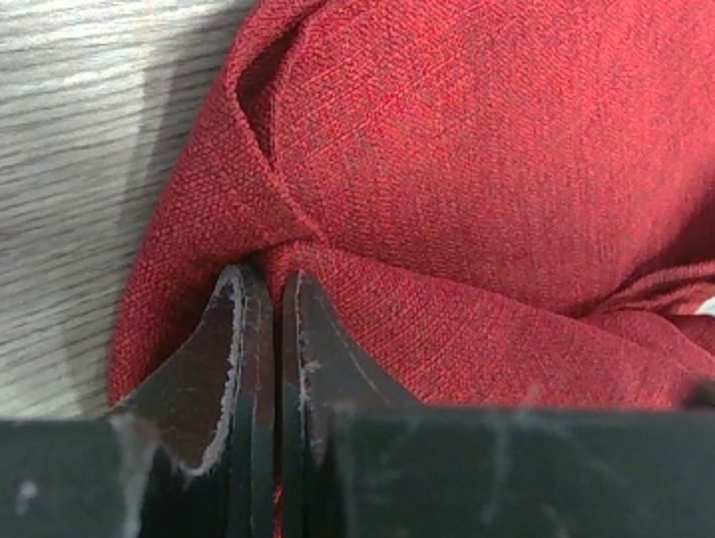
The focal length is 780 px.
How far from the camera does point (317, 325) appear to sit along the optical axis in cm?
11.0

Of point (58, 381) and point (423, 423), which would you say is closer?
point (423, 423)

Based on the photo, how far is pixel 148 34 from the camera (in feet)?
0.399

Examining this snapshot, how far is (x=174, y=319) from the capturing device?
0.147m

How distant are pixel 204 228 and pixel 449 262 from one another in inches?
3.06

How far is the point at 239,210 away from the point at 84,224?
2.8 cm

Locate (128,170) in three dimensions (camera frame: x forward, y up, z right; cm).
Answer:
(13.0, 1.7, -3.9)

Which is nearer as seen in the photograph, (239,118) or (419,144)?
(239,118)

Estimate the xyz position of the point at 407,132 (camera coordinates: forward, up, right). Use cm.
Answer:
(17.1, 3.0, 1.1)

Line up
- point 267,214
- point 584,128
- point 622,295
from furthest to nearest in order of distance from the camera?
point 622,295 > point 584,128 > point 267,214

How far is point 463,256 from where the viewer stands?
203mm

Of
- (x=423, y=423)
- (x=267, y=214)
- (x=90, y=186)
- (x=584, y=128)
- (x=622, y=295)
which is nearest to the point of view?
(x=423, y=423)

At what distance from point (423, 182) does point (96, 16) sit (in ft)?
0.292

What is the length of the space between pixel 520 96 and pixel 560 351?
2.47 inches

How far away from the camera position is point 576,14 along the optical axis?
194 millimetres

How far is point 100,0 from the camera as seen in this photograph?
11.4cm

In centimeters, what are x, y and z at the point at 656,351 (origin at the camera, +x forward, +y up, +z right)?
(24.0, -2.4, 8.7)

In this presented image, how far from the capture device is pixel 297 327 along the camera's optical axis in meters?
0.110

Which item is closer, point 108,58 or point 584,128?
point 108,58

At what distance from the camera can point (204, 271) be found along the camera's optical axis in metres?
0.145

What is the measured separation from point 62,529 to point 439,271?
17.0cm

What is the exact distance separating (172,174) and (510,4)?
0.090 meters

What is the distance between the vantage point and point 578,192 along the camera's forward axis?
0.227 metres
